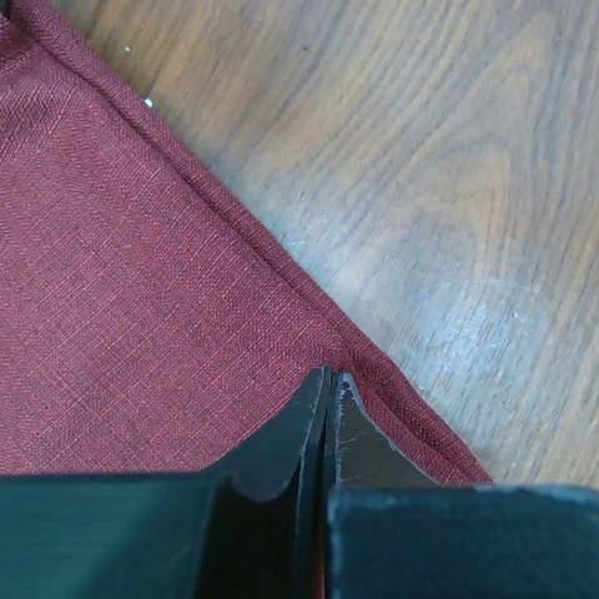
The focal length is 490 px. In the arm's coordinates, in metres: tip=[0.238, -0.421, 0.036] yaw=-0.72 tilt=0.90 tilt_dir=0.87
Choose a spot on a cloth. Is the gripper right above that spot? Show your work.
Cloth: at (135, 325)
Spot straight below the gripper: (335, 378)
Gap right in the picture ~ -0.067 m
Gap up in the picture ~ 0.017 m
Picture right, in the arm's axes = (cos(yaw), sin(yaw)) = (cos(-0.72), sin(-0.72)) = (0.752, -0.659)
Picture up, in the arm's axes = (-sin(yaw), cos(yaw)) = (0.659, 0.752)
Move = gap right * picture right + gap up * picture up = -0.067 * (0.752, -0.659) + 0.017 * (0.659, 0.752) = (-0.039, 0.057) m
New position = tip + move = (0.238, -0.421) + (-0.039, 0.057) = (0.199, -0.364) m
Distance to move = sqrt((-0.039)**2 + 0.057**2) = 0.069 m
Lined up (within 0.02 m)? 0.069 >= 0.02, so no
